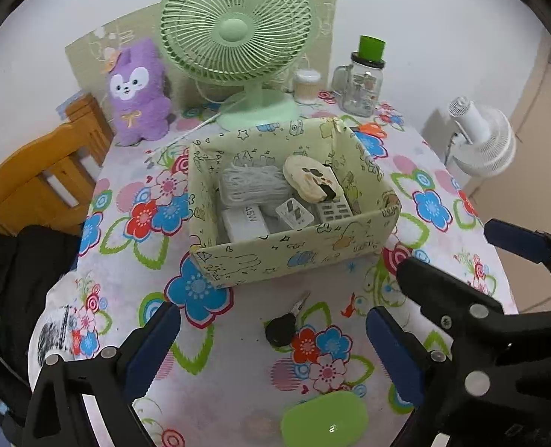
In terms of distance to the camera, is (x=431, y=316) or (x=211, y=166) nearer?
(x=431, y=316)

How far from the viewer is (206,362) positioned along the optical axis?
0.690ft

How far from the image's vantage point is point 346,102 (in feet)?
1.46

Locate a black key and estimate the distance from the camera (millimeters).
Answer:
[283, 330], 230 millimeters

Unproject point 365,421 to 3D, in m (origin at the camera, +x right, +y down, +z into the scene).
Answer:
(0.099, 0.210, 0.164)

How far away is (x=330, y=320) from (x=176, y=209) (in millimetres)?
257

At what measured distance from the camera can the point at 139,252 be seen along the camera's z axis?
280 mm

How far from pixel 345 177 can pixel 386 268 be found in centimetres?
13.0

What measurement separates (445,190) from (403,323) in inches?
10.81

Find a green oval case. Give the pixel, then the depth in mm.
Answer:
[324,424], 167 mm

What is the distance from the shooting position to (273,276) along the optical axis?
25.1cm

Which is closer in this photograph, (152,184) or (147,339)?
(147,339)

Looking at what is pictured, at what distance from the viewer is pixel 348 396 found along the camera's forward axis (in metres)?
0.18

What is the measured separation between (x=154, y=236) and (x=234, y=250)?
0.18 m

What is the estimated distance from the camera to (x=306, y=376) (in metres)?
0.20

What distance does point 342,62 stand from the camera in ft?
1.53

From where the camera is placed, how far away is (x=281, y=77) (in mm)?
483

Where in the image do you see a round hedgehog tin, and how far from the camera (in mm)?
(309,178), 272 mm

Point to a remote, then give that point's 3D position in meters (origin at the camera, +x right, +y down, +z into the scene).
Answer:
(333, 210), at (0.073, -0.017, 0.282)

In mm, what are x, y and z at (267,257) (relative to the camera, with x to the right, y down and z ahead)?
(-7, 30, 203)

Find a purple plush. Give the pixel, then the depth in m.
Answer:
(138,93), 0.334 m

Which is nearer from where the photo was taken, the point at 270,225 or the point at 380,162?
the point at 270,225

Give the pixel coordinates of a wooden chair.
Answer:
[44, 172]
